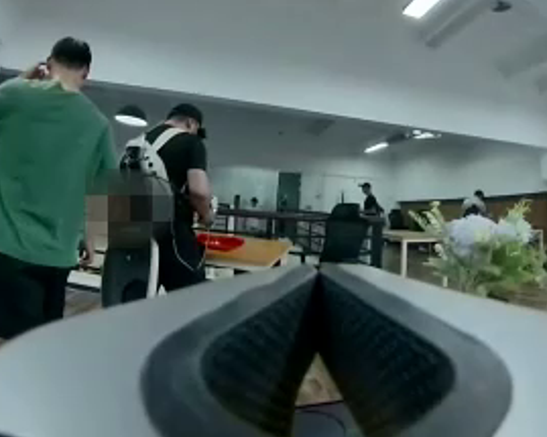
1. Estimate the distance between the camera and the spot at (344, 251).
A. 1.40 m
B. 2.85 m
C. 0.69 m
B
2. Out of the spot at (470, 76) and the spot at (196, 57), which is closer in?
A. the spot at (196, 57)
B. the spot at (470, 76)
A
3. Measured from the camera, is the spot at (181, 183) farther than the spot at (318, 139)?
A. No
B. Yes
A
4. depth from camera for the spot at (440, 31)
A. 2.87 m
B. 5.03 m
A
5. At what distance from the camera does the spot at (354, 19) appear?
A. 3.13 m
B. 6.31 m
A
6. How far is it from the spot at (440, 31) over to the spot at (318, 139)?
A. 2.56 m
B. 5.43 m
A
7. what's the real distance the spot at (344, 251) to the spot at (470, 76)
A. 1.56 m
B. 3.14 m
B
